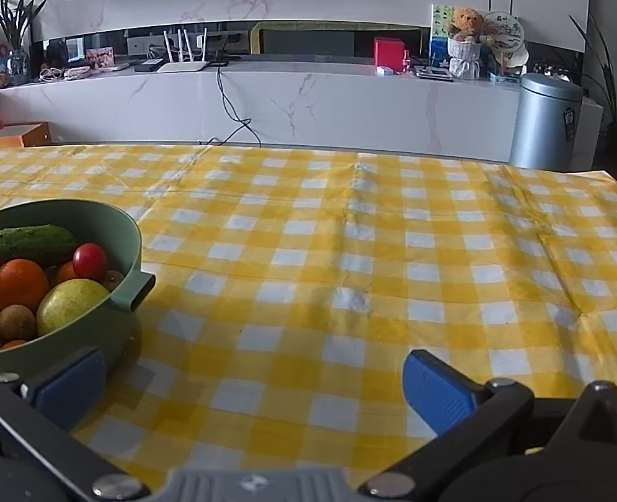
* **nearer to lens (pixel (19, 215) / pixel (463, 157)):** Pixel (19, 215).
* **range to pixel (245, 128):** 1.8 metres.
* **pixel (172, 45) distance to camera:** 1.9 metres.
* **nearest to cam (pixel (394, 308)|pixel (399, 28)):** Pixel (394, 308).
* **pixel (479, 53) range from camera:** 1.7 metres.
